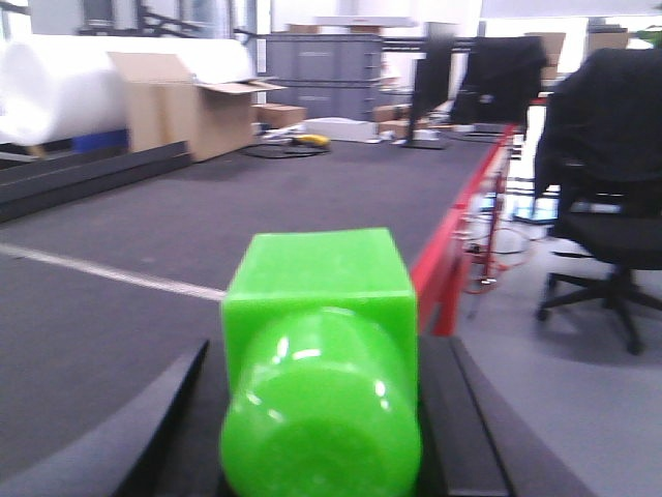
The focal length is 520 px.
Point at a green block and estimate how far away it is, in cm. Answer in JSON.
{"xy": [322, 331], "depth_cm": 9.0}
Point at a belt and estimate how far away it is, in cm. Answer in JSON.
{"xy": [125, 229], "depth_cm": 108.9}
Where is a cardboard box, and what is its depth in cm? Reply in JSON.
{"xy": [191, 115], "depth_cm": 162.2}
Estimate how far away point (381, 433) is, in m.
0.08
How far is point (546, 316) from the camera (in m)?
2.21
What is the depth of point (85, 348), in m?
0.67
